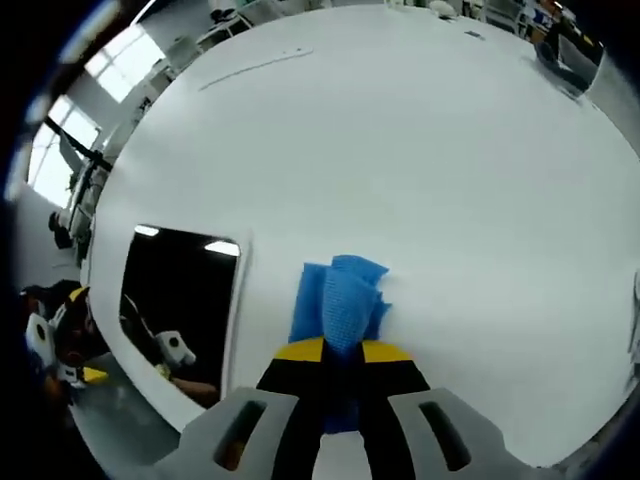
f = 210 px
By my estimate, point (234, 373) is 13cm from the camera.
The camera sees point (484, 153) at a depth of 14cm.
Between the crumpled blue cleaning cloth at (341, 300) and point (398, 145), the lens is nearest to the crumpled blue cleaning cloth at (341, 300).
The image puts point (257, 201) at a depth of 17cm.
